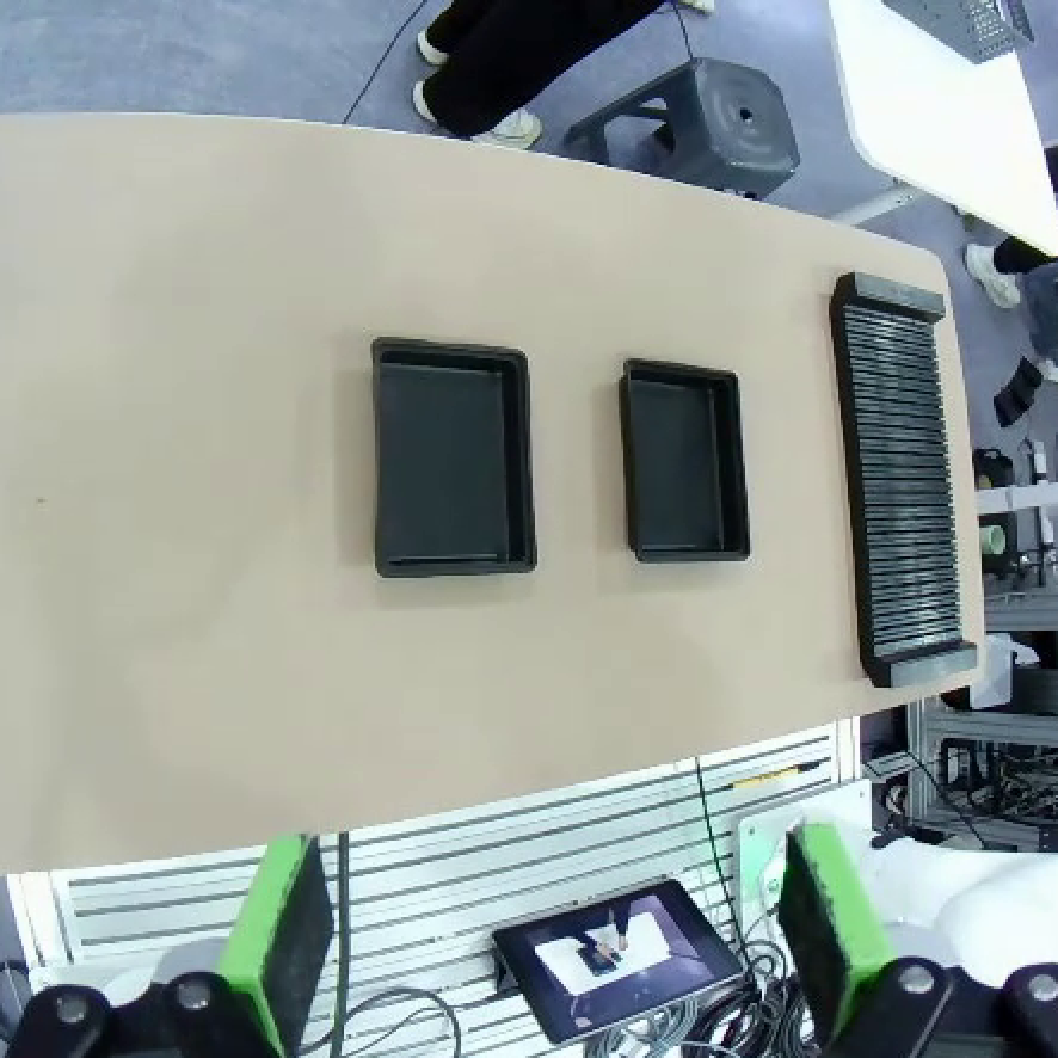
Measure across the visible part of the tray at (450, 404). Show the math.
Real size ≈ 12.8 cm
Opposite edges: (379, 458), (530, 457)
Size in pixels = √((530 - 379)² + (458 - 457)²) = 151 px
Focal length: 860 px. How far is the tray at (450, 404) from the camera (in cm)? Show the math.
Distance = focal length × real size / size in pixels = 860 × 12.8 / 151 = 72.9 cm
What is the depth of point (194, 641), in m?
0.61
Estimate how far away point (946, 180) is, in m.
1.11
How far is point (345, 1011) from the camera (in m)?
0.76
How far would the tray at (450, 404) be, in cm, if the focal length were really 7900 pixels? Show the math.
Distance = focal length × real size / size in pixels = 7900 × 12.8 / 151 = 669.7 cm
